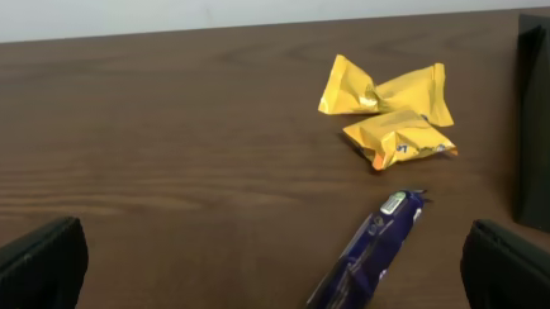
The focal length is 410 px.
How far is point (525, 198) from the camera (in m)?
0.277
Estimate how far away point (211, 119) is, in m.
0.409
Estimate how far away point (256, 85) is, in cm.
46.1
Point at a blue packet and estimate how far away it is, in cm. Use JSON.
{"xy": [369, 253], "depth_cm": 23.3}
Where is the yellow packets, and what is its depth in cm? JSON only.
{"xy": [388, 95], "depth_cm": 38.5}
